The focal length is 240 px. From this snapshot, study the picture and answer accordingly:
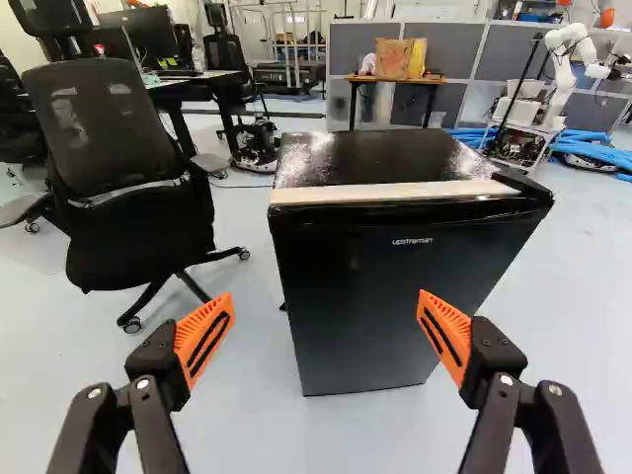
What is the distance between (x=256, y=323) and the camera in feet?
3.487

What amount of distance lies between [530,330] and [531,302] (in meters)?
0.177

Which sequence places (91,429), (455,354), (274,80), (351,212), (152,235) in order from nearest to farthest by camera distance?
(91,429)
(455,354)
(351,212)
(152,235)
(274,80)

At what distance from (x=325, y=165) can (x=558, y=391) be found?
0.441 m

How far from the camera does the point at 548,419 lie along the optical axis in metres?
0.093

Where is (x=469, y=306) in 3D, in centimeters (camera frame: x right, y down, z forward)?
(33.7, 13.9, 55.0)

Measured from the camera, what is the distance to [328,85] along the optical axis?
3.001 meters

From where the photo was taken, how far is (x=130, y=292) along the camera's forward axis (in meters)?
1.199

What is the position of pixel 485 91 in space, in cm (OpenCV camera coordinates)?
(179.0, -175.4, 259.4)

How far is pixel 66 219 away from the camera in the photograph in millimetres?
761

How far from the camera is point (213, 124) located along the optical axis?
3.601 metres

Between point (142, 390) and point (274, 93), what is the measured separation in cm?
619.3

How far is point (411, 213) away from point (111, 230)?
0.982m

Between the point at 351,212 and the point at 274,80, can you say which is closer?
the point at 351,212

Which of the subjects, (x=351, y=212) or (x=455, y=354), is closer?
(x=455, y=354)

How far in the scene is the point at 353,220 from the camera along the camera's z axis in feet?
1.183

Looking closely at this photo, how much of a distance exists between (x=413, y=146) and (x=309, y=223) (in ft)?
1.177

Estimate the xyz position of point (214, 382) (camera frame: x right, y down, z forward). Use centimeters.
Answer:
(-41.7, 50.8, 87.7)

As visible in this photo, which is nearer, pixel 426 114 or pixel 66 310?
pixel 66 310

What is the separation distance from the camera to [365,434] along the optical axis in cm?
76.0

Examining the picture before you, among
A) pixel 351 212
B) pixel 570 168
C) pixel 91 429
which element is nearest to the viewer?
pixel 91 429

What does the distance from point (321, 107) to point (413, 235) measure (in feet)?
16.332

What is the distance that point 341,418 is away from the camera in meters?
0.796
